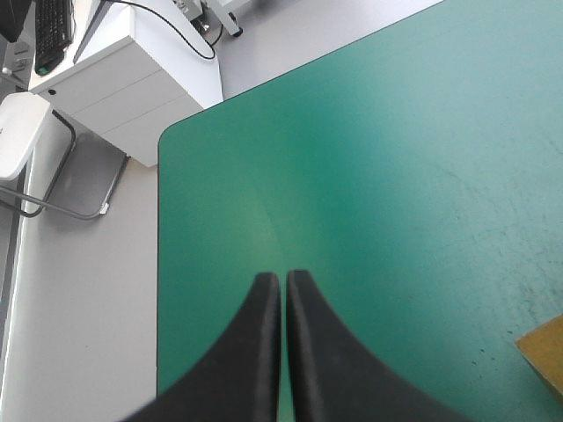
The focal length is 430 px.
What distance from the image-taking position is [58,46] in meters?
1.419

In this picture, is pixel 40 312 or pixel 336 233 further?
pixel 40 312

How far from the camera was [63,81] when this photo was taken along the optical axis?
1.465 meters

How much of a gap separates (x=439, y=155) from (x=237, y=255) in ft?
0.919

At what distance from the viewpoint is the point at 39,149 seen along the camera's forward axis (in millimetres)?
2554

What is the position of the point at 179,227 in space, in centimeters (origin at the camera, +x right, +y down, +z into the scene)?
(-14.4, 5.6, 63.9)

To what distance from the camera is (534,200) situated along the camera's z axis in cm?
44.8

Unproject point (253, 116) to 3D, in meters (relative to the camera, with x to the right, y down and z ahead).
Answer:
(-0.037, -0.113, 0.675)

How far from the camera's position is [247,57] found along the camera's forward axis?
2.022m

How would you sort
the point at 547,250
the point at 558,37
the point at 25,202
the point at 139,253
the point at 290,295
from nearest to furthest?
the point at 290,295 → the point at 547,250 → the point at 558,37 → the point at 139,253 → the point at 25,202

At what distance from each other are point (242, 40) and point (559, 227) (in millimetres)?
1880

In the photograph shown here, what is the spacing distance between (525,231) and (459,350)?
0.443 feet

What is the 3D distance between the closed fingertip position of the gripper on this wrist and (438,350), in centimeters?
36.3

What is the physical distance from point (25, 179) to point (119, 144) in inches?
39.15

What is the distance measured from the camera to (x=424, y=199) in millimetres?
498

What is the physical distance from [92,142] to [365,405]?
2450 millimetres

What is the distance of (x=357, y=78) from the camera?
0.618 meters

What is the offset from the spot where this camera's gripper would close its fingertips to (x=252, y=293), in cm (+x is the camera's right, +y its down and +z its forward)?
(-0.8, -0.7, -2.0)

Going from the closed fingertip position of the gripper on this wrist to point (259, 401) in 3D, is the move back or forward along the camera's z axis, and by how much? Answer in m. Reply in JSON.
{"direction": "back", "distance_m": 0.057}

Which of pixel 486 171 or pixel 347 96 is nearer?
pixel 486 171

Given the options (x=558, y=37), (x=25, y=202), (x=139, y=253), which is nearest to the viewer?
(x=558, y=37)

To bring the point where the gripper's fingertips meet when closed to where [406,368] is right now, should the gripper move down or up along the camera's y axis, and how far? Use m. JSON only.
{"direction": "down", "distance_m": 0.145}

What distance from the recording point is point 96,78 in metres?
1.479

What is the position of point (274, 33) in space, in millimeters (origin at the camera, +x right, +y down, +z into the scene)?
(-18, -716, 2009)

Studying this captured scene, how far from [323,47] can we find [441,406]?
74.28 inches

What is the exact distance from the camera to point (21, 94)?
193.9cm

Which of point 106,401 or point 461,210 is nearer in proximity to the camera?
point 461,210
